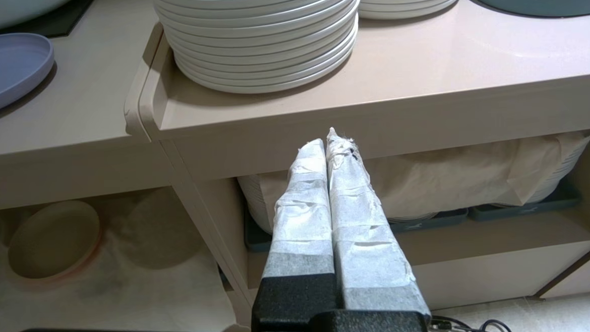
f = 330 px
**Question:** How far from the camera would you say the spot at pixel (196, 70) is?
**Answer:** 354 millimetres.

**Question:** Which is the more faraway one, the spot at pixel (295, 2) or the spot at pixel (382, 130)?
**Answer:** The spot at pixel (382, 130).

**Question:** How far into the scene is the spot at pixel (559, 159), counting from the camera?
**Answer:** 609 millimetres.

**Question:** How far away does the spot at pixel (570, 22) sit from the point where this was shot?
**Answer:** 413 millimetres.

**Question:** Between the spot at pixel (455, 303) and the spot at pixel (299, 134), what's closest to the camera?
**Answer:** The spot at pixel (299, 134).

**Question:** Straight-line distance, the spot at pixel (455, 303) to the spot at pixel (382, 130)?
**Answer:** 815 millimetres.

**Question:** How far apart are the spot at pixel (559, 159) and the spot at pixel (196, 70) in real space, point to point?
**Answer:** 675 millimetres.

